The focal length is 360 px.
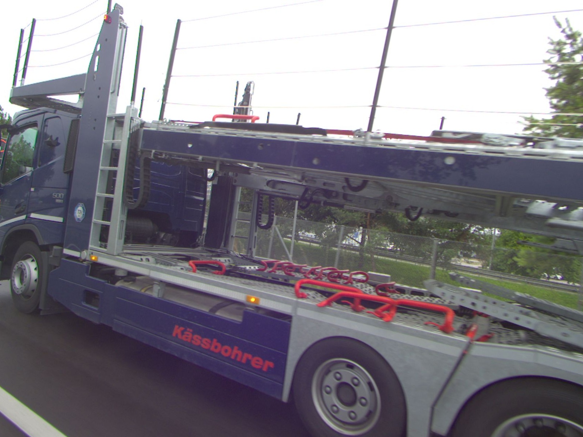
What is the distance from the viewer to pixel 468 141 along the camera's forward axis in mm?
2128

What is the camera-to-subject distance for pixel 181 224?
542cm

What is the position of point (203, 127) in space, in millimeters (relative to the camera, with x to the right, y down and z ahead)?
(-765, -764, 3115)

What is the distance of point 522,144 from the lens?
2008 millimetres

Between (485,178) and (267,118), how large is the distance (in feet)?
5.12

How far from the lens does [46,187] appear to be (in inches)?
172

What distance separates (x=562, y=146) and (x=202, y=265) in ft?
11.4

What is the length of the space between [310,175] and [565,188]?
4.83 ft

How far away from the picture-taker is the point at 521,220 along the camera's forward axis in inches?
159

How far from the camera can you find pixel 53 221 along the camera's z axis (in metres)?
4.21

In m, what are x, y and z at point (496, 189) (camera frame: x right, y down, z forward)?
(1.14, -0.15, 2.05)

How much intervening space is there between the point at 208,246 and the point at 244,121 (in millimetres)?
2882

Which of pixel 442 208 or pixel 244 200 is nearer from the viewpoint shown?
pixel 442 208

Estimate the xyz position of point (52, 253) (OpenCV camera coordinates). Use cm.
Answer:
(-294, 41, 429)

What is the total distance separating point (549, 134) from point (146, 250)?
3867 mm

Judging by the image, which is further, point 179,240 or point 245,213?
point 245,213

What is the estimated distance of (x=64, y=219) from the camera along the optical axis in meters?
4.05

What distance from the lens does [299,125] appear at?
107 inches

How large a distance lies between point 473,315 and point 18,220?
5.62m

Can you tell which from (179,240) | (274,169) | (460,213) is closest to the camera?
(274,169)

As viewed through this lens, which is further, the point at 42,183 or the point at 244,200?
the point at 244,200

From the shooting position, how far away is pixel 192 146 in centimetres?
318

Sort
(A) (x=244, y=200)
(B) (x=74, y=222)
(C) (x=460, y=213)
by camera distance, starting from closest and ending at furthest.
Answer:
(B) (x=74, y=222), (C) (x=460, y=213), (A) (x=244, y=200)
